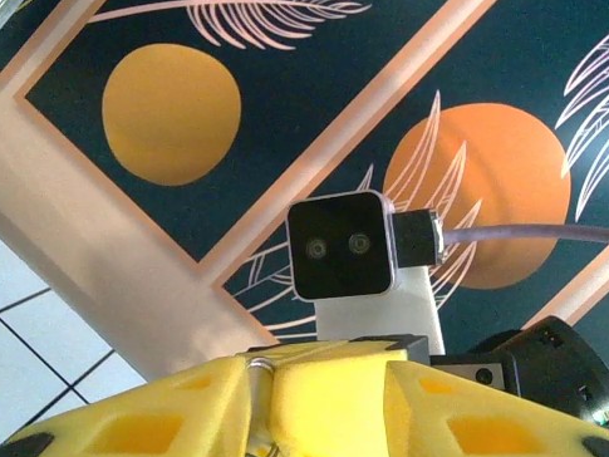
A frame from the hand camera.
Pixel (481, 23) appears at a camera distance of 0.576 meters.
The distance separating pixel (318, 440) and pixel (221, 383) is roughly 0.036 meters.
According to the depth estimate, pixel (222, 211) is 0.631 meters from the camera.
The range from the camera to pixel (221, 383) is 0.081 meters.
